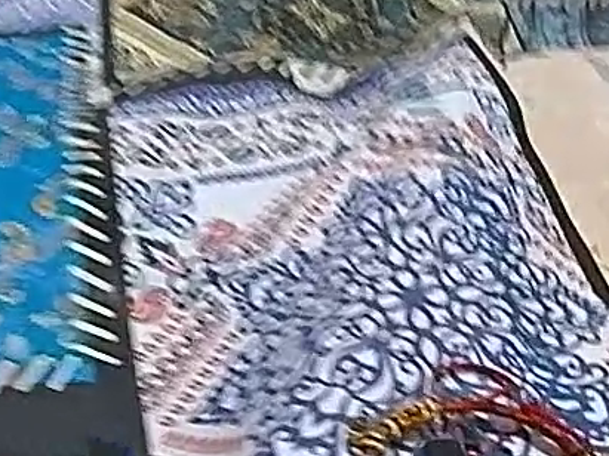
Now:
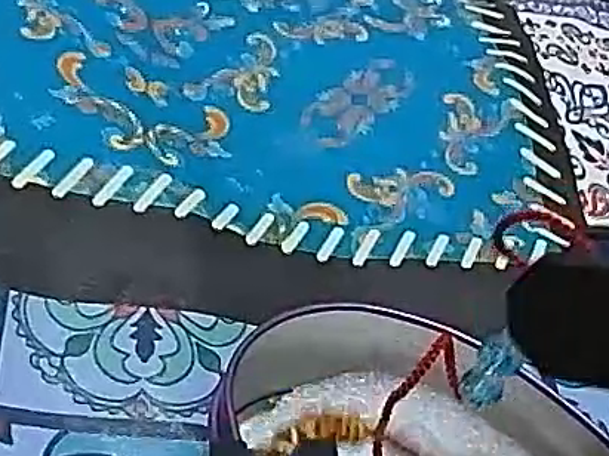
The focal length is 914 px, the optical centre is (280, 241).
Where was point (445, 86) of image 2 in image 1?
[5, 215]
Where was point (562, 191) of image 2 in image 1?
[110, 303]
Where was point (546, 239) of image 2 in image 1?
[81, 354]
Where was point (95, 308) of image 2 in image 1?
out of view
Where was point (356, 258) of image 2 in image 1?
out of view
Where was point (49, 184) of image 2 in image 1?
out of view
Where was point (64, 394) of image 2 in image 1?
out of view
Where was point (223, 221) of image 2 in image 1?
out of view
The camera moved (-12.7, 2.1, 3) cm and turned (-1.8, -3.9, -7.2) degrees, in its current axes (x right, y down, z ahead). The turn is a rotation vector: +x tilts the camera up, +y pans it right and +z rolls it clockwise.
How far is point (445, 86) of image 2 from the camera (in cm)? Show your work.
In image 1: (5, 215)
Lens distortion: too large to triangulate
Depth ~ 28.9 cm
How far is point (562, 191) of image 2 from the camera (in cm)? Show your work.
In image 1: (110, 303)
Lens distortion: too large to triangulate
Depth ~ 27.7 cm
